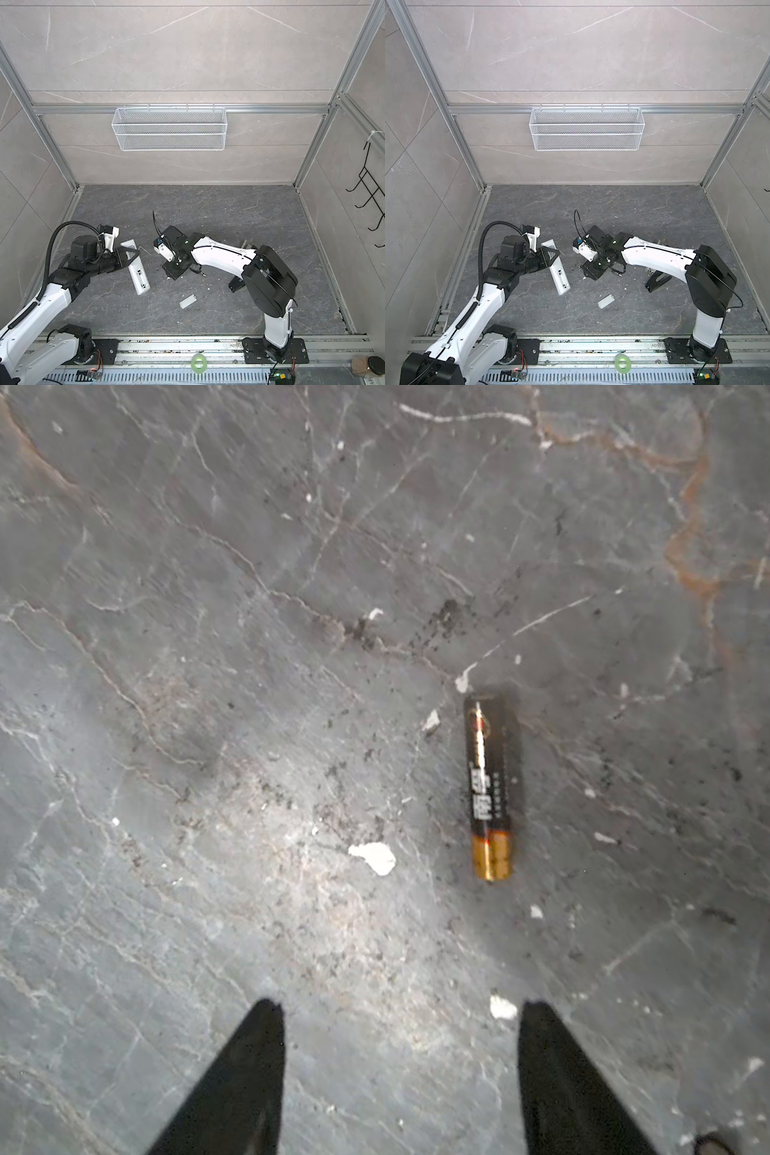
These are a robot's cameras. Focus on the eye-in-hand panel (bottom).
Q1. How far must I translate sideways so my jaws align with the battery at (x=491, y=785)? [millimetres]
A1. Right 23 mm

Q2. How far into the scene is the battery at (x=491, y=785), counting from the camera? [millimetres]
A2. 131 mm

